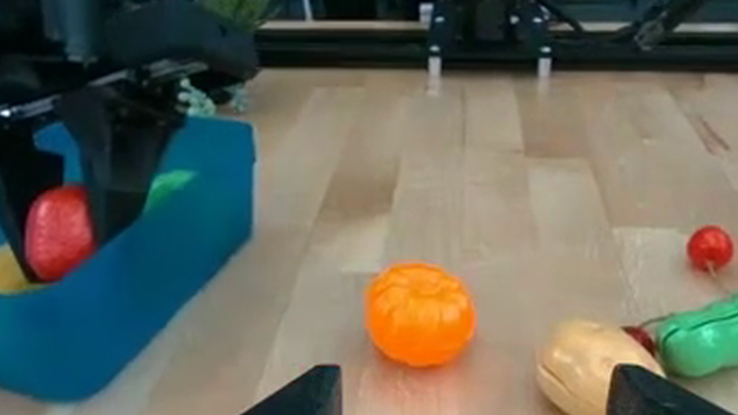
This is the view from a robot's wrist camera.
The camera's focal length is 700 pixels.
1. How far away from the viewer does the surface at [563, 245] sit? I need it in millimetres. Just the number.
417
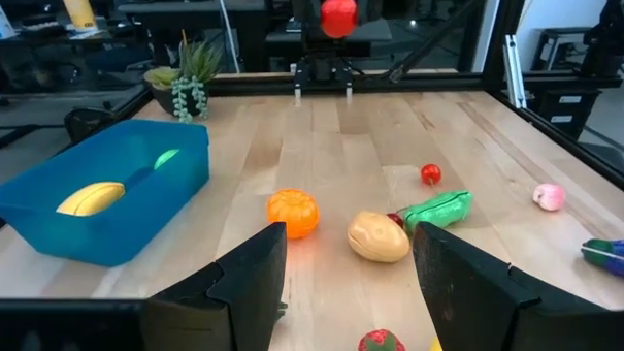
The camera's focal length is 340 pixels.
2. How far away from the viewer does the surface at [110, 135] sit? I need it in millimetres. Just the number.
416
